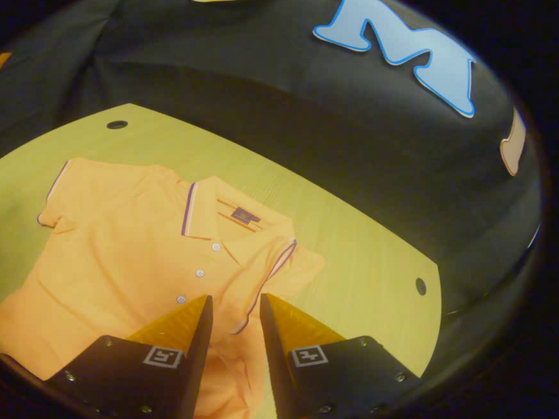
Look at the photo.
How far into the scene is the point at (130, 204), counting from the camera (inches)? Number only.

8.5

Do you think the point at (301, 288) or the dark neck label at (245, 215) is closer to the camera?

point at (301, 288)

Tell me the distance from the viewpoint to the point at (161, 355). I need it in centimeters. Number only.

5.3

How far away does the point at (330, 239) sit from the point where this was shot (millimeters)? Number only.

356

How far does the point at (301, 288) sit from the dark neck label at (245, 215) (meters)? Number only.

0.141

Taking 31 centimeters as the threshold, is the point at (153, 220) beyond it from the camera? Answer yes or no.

no

